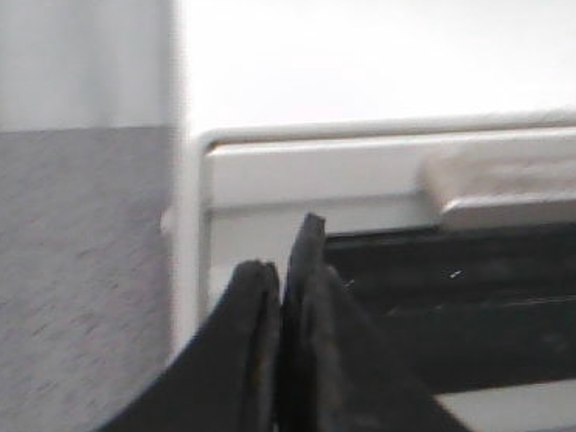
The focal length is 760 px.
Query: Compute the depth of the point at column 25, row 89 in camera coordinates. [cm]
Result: 65.0 cm
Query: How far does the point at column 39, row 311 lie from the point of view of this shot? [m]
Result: 0.477 m
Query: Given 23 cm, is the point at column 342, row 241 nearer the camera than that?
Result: no
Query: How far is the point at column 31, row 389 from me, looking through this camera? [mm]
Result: 425 mm
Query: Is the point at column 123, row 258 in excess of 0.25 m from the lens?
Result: yes
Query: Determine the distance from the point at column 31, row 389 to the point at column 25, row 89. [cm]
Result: 31.4 cm
